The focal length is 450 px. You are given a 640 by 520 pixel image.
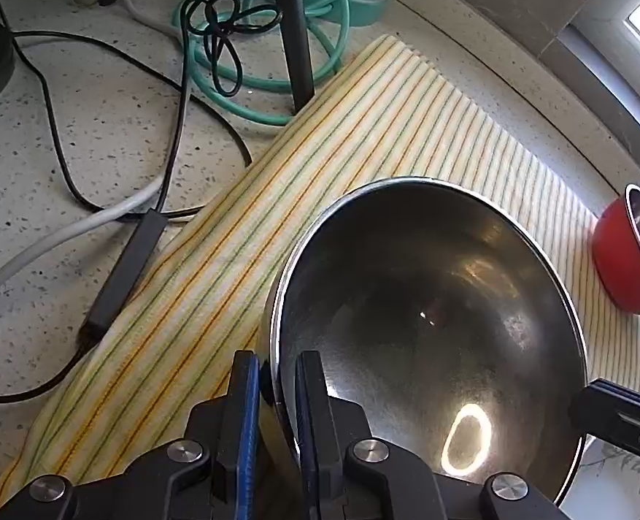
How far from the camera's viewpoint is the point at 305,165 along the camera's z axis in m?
0.241

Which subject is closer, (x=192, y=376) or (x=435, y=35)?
(x=192, y=376)

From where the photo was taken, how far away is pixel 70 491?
2.47 inches

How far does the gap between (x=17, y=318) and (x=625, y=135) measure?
622 mm

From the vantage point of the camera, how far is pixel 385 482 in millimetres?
73

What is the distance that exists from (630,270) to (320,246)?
0.904 ft

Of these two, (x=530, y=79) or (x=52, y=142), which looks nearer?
(x=52, y=142)

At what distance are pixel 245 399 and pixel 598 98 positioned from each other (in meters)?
0.539

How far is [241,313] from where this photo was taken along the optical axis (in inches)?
7.68

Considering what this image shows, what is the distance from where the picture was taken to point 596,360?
0.921 feet

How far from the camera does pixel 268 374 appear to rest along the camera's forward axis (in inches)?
4.68

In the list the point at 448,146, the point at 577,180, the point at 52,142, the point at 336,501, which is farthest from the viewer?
the point at 577,180

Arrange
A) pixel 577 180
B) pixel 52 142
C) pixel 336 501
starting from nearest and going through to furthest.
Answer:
pixel 336 501 < pixel 52 142 < pixel 577 180

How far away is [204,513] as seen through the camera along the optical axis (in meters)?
0.067

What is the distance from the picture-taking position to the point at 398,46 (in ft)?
1.095

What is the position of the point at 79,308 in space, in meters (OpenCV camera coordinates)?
(-0.116, 0.024, 0.195)

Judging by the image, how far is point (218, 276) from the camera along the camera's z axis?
19.8 cm

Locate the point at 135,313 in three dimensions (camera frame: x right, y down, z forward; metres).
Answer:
(-0.078, 0.023, 0.178)

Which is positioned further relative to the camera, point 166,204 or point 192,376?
point 166,204

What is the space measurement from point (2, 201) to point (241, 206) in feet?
0.437

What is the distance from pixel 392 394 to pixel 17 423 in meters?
0.166

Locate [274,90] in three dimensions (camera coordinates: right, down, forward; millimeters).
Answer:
(-31, -122, 305)

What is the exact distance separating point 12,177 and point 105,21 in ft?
0.505
